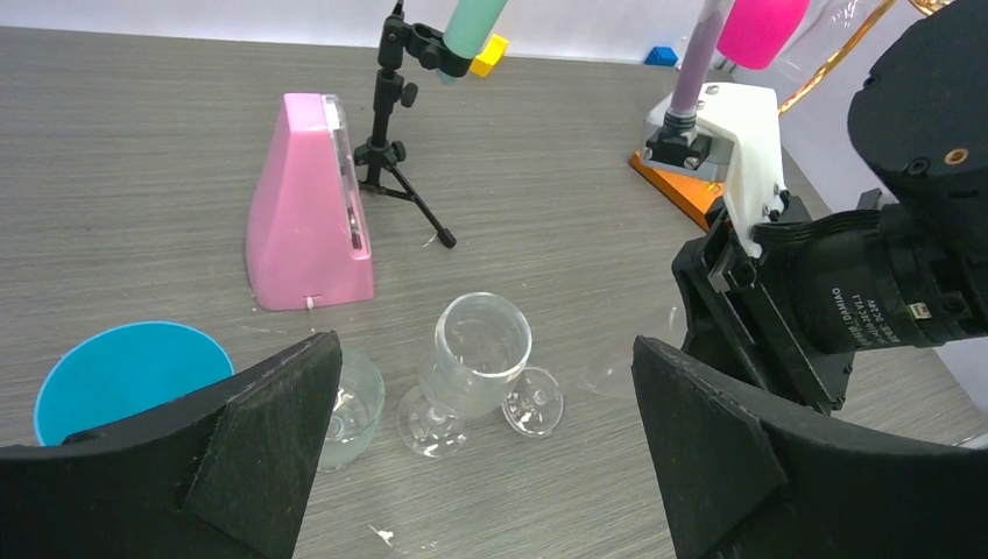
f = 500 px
1. What direction, left or right, puts the gripper in line with the pink wedge-shaped box at pixel <310, 268>?
left
2. What lateral offset do the fingertips have to make up to be aligned with the blue bowl at pixel <142, 363>? A rough figure will do. Say it as you would aloud.
eight inches left
3. Still short of the pink wedge-shaped box at pixel <310, 268> after the jaws advance 20 inches straight ahead?
no
4. How far should the end effector advance along its axis to be level with the blue bowl at pixel <142, 363>? A rough figure will do. Say it as you would aloud.
three inches
